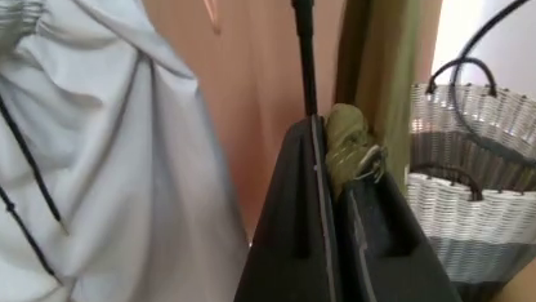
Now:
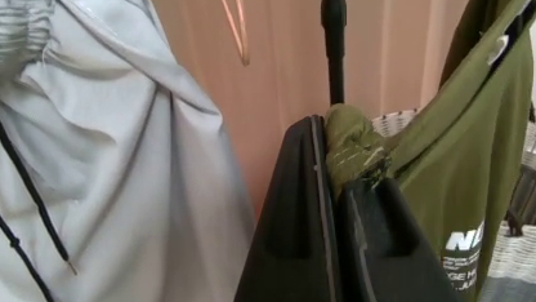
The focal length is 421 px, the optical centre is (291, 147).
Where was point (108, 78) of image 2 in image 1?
[96, 47]
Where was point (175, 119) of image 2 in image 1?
[156, 84]
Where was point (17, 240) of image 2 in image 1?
[13, 205]
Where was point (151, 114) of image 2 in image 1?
[134, 80]
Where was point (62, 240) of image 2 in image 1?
[55, 203]
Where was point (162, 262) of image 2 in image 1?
[149, 223]
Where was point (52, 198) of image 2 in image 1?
[43, 165]
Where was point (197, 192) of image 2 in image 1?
[178, 153]
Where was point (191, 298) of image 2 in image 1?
[176, 260]
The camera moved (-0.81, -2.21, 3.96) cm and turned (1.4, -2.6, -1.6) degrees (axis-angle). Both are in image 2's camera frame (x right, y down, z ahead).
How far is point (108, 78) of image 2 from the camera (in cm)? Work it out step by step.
Same point in image 1: (96, 47)
Lens distortion: small
With the camera's turn undone = (96, 47) rotated by (-1.4, 2.6, 1.6) degrees = (122, 55)
Shift in y = 55 − 78 = -23 px
Pixels from centre = 55 − 147 = -92 px
Depth = (focal length × move down − pixels from centre × move ahead) ÷ shift = (421 × (-2.21) − (-92) × 3.96) ÷ (-23) = (-930.41 − (-364.32)) ÷ (-23) = -566.09 ÷ (-23) = 24.6 cm
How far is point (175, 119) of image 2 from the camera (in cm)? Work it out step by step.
Same point in image 1: (156, 84)
Lens distortion: small
With the camera's turn undone = (156, 84) rotated by (-1.4, 2.6, 1.6) degrees = (179, 92)
Shift in y = 92 − 119 = -27 px
Pixels from centre = 92 − 147 = -55 px
Depth = (focal length × move down − pixels from centre × move ahead) ÷ shift = (421 × (-2.21) − (-55) × 3.96) ÷ (-27) = (-930.41 − (-217.8)) ÷ (-27) = -712.61 ÷ (-27) = 26.4 cm
